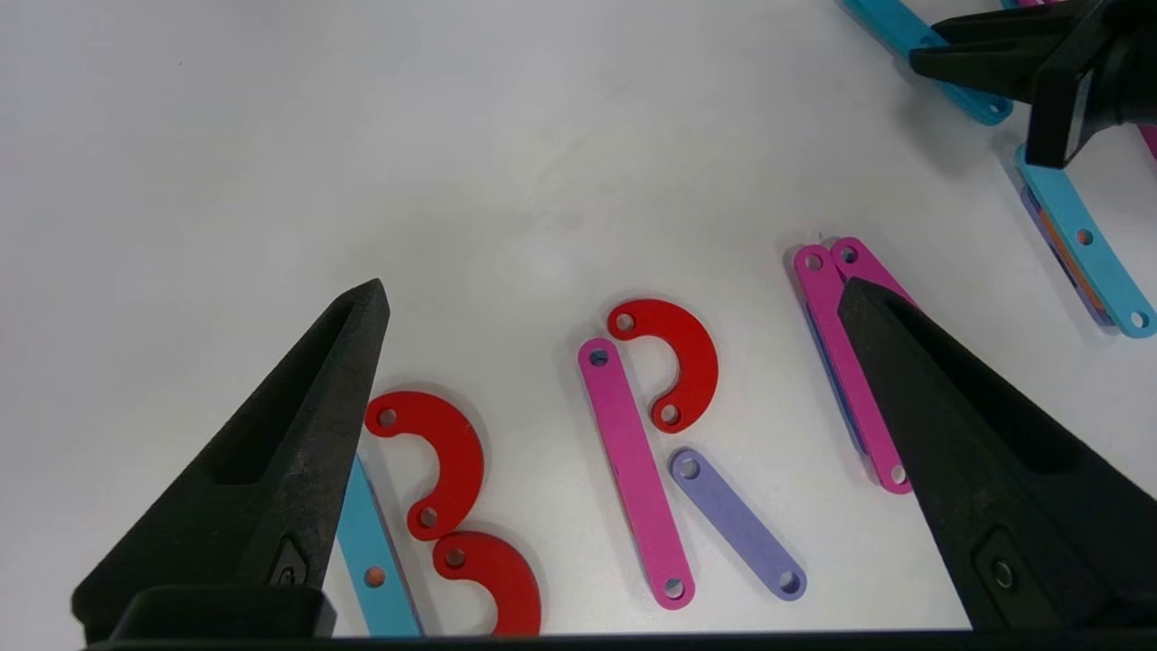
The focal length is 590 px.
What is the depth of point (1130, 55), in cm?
24.9
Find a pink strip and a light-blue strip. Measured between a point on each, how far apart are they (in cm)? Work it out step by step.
Pink strip: pixel (604, 376), depth ≈ 28.3 cm
Light-blue strip: pixel (363, 536), depth ≈ 26.1 cm
Offset in the image plane ≈ 13.0 cm
Depth offset = 28.3 − 26.1 = 2.2 cm
Distance = √(offset in the image plane² + depth offset²) = √(13.0² + 2.2²) = 13.2 cm
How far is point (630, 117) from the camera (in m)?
0.319
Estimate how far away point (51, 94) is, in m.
0.304
